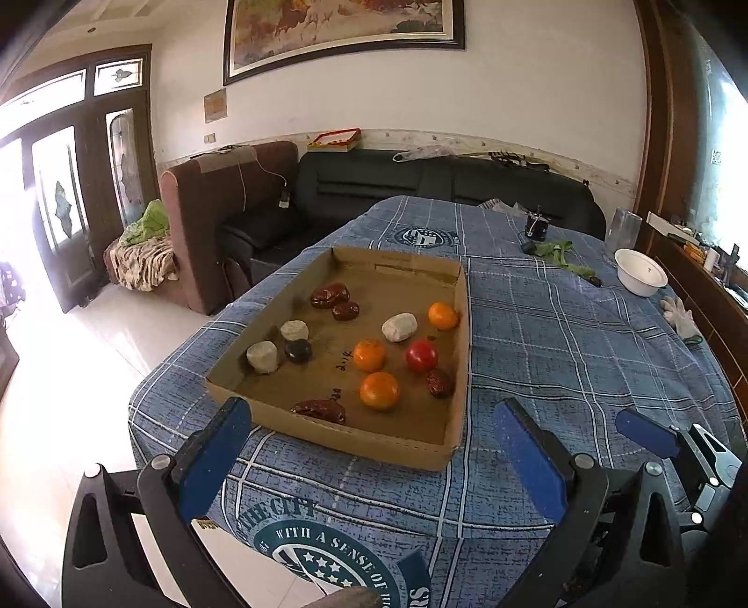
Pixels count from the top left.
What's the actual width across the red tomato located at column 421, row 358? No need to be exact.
29 mm or so.
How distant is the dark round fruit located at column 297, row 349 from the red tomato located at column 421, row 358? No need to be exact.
Straight line: 117 mm.
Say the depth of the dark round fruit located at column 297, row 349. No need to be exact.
268 mm, roughly.
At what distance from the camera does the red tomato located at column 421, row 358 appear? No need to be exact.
It's roughly 255 mm from the lens.
